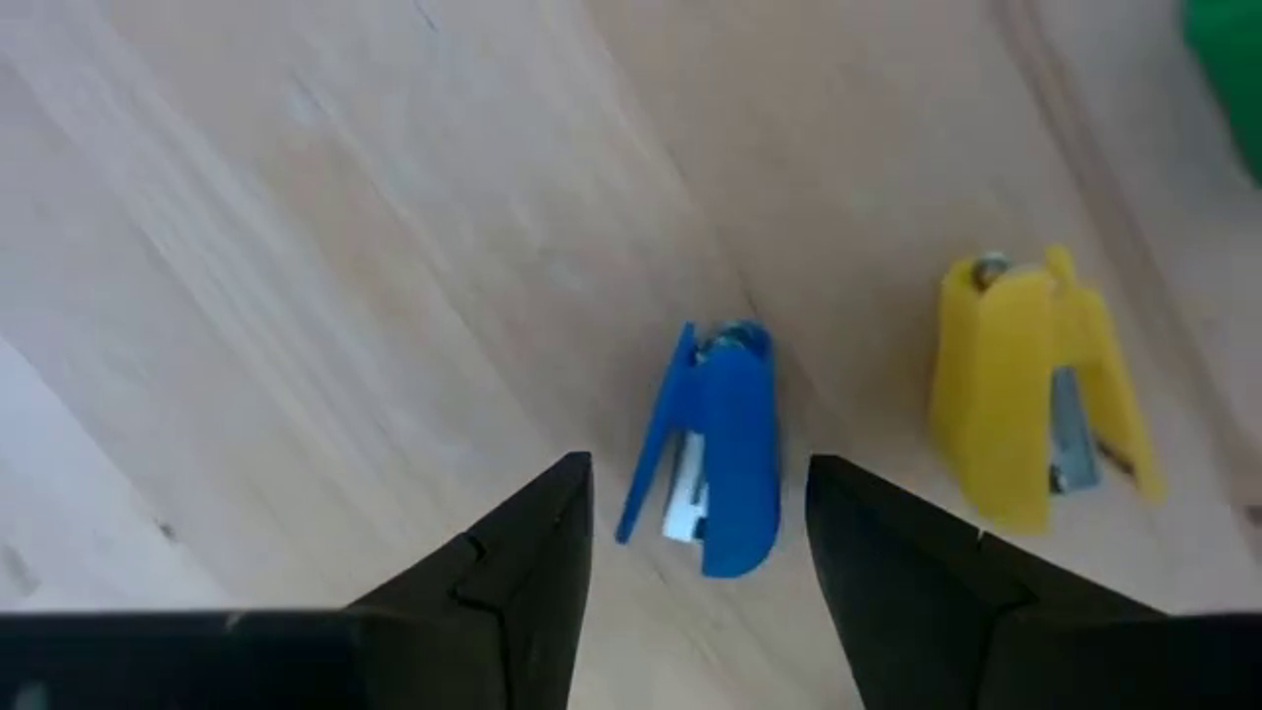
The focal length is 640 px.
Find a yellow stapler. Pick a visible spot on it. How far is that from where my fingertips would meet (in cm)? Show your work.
Where the fingertips would meet: at (695, 473), depth: about 11.0 cm
Yellow stapler: at (1036, 407), depth: about 8.5 cm
Ahead = object depth - fingertip depth = 8.5 - 11.0 = -2.5 cm
Right of the fingertips: about 4.3 cm
Down from the fingertips: about -1.3 cm
Straight-line distance = sqrt(ahead^2 + right^2 + down^2) = sqrt((-2.5)^2 + 4.3^2 + (-1.3)^2) = 5.1 cm
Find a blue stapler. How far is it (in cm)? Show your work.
Position in the image: (716, 395)
Opposite edges: (693, 540), (760, 325)
Apparent size = sqrt((760 - 693)^2 + (540 - 325)^2) = 225 px
Actual size: about 3.7 cm
Distance = focal length * actual size / apparent size = 640 * 3.7 / 225 = 10.5 cm
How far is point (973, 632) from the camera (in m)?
0.062
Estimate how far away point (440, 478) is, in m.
0.127
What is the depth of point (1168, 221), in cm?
9.0
